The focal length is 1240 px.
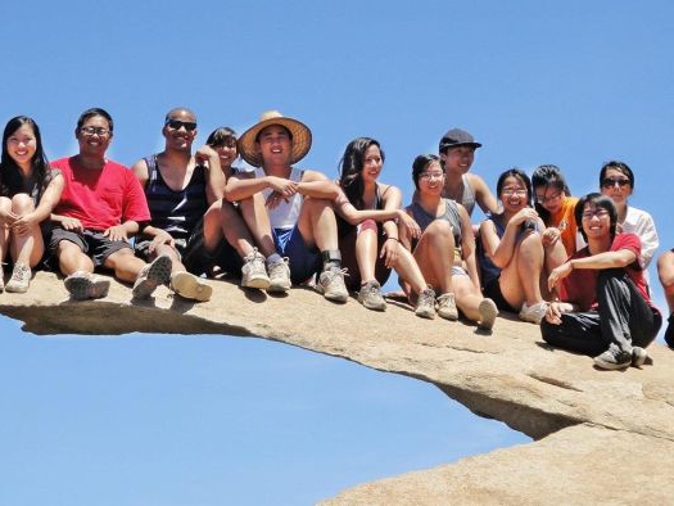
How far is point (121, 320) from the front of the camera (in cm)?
888

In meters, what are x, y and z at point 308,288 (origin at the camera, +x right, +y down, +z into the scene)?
(-0.22, 0.27, 9.46)

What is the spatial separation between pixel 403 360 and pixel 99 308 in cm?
218

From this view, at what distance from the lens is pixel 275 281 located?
8916mm

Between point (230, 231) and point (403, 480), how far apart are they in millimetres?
2322

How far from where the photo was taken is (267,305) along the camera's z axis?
903cm

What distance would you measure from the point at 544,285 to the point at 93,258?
3452 millimetres

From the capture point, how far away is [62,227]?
8970 mm

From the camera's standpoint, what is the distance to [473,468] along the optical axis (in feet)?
26.0

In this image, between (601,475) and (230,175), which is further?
(230,175)

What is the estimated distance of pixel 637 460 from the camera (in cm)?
821

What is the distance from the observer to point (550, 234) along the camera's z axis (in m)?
9.34

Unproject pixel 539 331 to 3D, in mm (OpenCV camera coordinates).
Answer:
(1556, 606, 9516)

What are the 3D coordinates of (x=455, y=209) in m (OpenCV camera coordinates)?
(0.92, -0.33, 9.66)

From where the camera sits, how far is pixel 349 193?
30.8ft

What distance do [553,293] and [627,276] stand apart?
72cm

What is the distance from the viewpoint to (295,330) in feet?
29.0

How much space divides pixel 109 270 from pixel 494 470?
320 centimetres

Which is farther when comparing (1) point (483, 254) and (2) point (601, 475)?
(1) point (483, 254)

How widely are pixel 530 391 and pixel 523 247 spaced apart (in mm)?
1128
